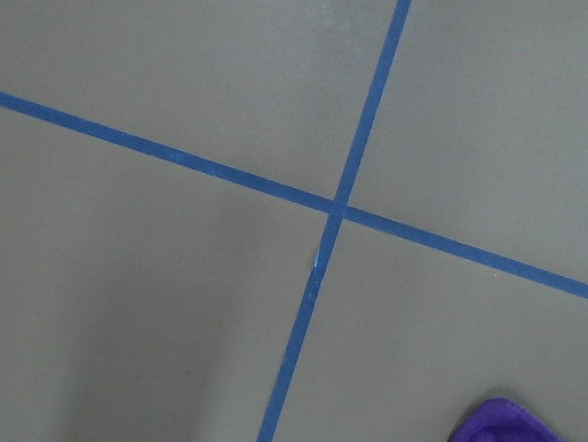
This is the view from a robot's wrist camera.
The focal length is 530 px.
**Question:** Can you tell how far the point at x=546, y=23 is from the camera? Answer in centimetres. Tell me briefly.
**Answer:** 40.5cm from the camera.

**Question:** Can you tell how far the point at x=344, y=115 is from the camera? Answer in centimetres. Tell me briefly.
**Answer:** 38.5cm from the camera.

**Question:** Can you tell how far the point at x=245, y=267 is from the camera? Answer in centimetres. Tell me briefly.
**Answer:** 36.6cm from the camera.

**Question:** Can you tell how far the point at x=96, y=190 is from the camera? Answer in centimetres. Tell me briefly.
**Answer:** 36.6cm from the camera.

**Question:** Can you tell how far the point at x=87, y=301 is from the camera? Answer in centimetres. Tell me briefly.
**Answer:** 35.6cm from the camera.

